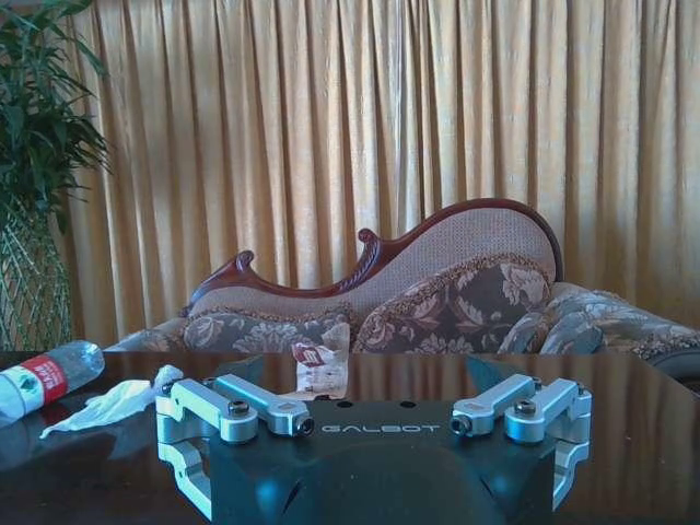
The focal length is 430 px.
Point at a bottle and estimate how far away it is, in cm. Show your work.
Position in the image: (43, 377)
Endpoints: (37, 356), (56, 399)
Apparent size = √((56 − 37)² + (399 − 356)²) = 47 px
Actual size ≈ 6.2 cm
Distance = focal length × actual size / apparent size = 430 × 6.2 / 47 = 56.7 cm
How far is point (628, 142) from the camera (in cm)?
219.1
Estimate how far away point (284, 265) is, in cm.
248.4
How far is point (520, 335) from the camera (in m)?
1.232
